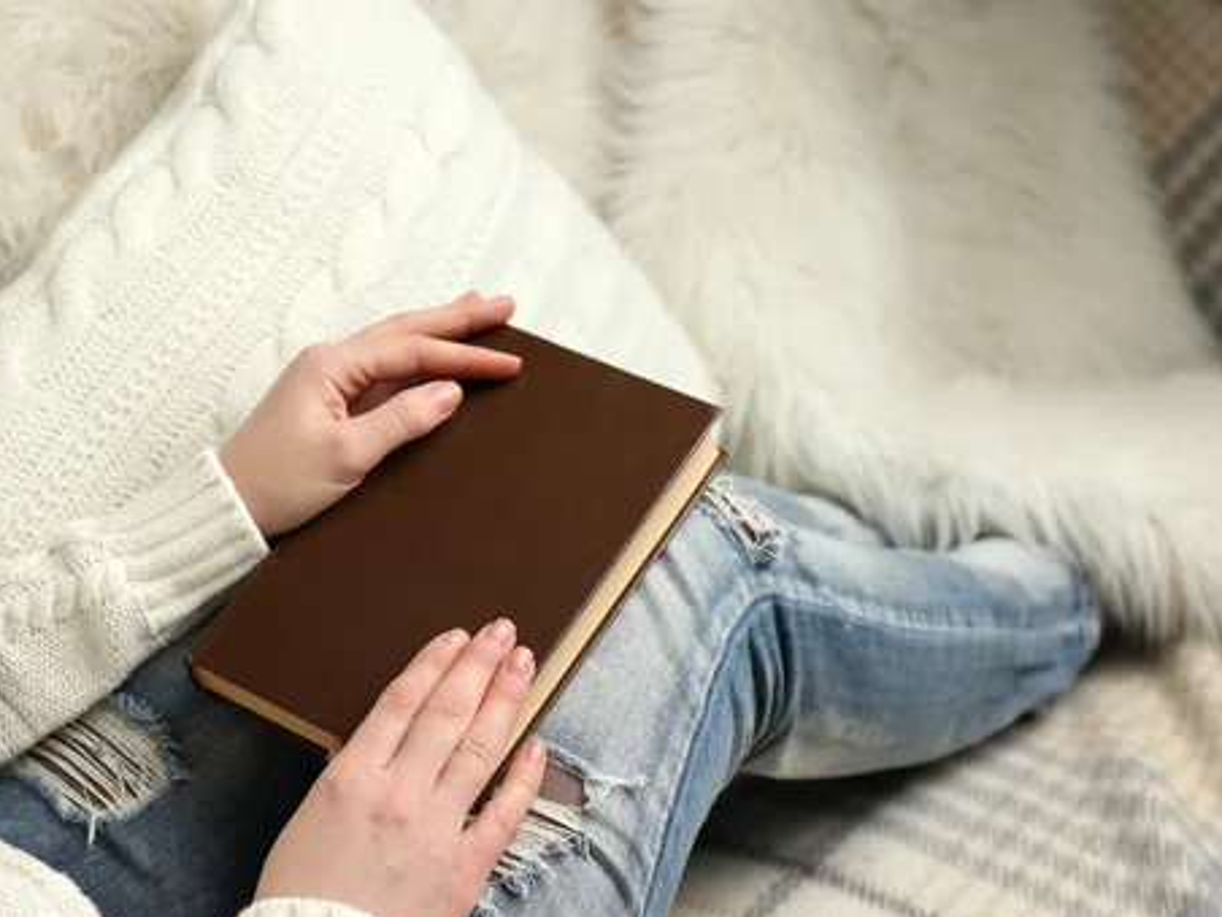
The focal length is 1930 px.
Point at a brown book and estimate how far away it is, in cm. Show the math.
Pixel: (471, 539)
Edge pixels: (217, 691), (704, 404)
Span in the image = √((704 − 217)² + (691 − 404)²) = 565 px
Actual span ≈ 25.0 cm
Depth = focal length × actual span / span in the image = 1930 × 25.0 / 565 = 85.4 cm
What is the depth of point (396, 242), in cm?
95.9
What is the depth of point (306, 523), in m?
0.871
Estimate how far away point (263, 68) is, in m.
0.933
